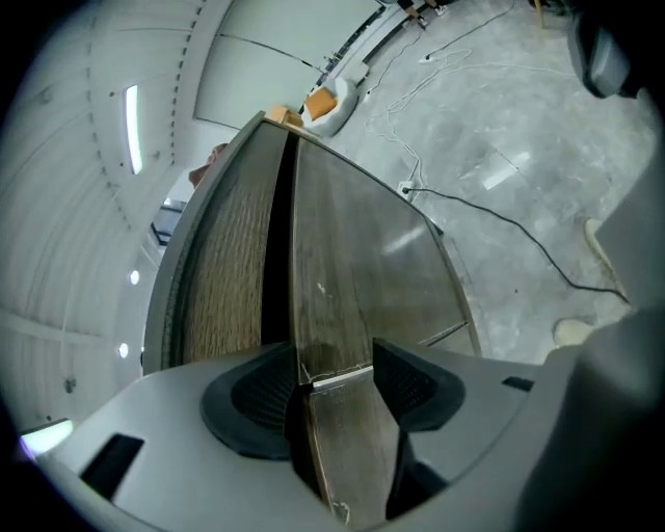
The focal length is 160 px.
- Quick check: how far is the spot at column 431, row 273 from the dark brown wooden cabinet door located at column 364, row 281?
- 8.7 inches.
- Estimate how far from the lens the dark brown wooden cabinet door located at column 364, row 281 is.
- 6.9 inches.
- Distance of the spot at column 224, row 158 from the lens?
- 5.2 inches.
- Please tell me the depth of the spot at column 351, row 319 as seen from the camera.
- 5.6 inches.
